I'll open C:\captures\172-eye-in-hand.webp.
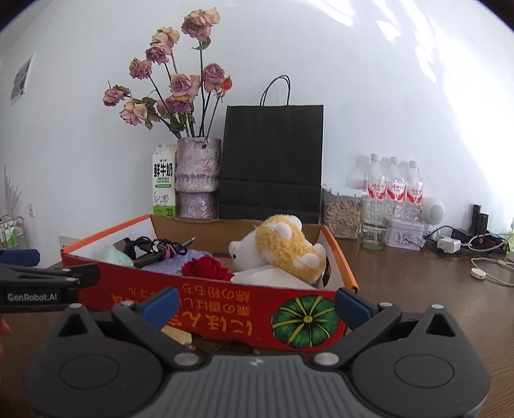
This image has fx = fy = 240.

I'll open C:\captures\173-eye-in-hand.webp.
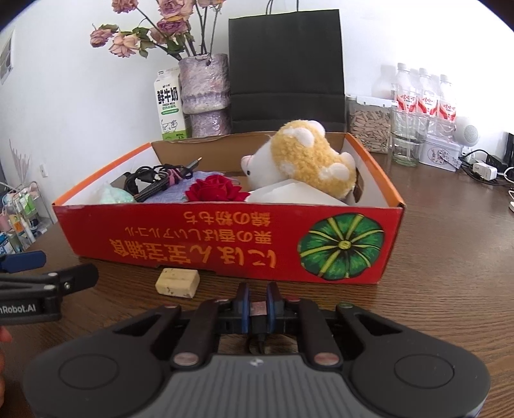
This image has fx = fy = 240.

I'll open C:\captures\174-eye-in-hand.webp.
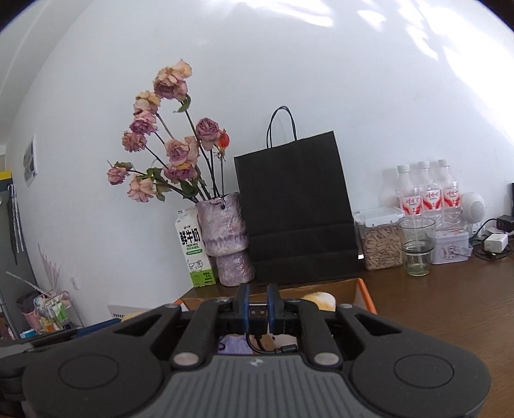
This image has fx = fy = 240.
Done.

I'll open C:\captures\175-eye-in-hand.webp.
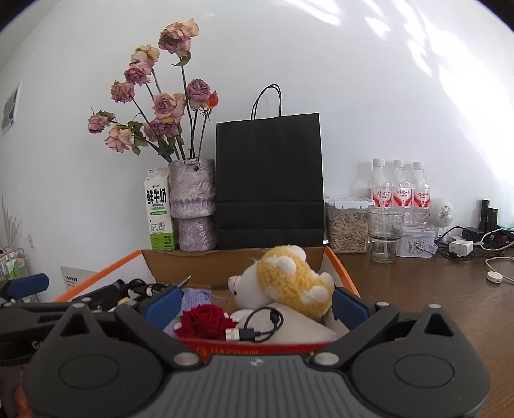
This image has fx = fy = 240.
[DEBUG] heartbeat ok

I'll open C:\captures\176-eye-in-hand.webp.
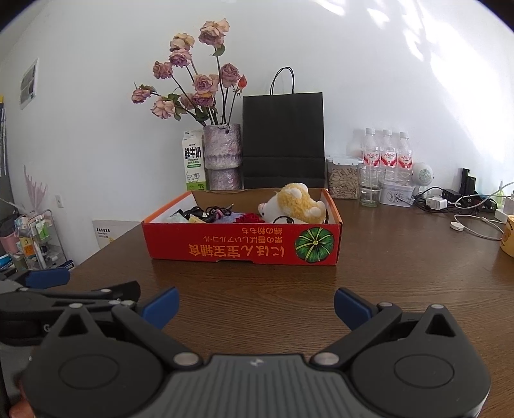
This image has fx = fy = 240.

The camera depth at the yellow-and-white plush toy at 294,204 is 43.4 centimeters.
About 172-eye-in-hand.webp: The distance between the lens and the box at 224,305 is 19.6 centimeters.
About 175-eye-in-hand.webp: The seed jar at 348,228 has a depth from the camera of 52.4 centimeters.
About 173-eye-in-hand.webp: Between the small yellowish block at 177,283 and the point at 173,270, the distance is 1.6 centimeters.
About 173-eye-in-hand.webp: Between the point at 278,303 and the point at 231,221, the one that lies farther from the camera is the point at 231,221.
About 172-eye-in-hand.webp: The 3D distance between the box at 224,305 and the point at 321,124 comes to 47.6 centimeters.
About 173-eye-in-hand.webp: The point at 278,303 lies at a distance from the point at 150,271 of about 15.0 centimeters.
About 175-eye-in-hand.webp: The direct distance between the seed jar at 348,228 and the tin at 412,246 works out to 16.3 centimeters.
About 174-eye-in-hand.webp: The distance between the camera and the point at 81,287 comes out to 118.3 centimeters.
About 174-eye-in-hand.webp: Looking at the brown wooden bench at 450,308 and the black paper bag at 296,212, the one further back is the black paper bag.
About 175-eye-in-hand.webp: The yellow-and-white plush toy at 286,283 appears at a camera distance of 25.3 centimeters.
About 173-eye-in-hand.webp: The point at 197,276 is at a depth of 18.5 centimeters.
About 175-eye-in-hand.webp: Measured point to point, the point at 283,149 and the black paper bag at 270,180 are 7.8 centimeters apart.
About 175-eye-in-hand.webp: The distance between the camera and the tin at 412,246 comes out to 47.0 centimeters.
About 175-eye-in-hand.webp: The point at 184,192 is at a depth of 57.0 centimeters.
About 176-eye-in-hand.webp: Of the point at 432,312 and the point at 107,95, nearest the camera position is the point at 432,312.
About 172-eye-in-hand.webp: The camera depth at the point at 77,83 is 71.5 centimeters.
